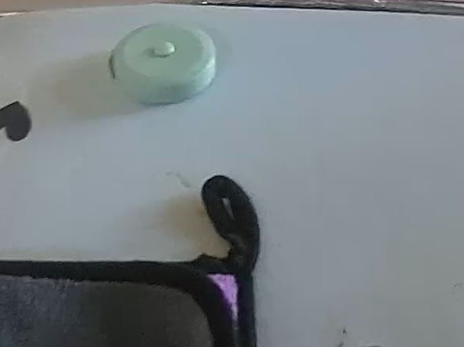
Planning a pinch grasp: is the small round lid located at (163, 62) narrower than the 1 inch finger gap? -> no
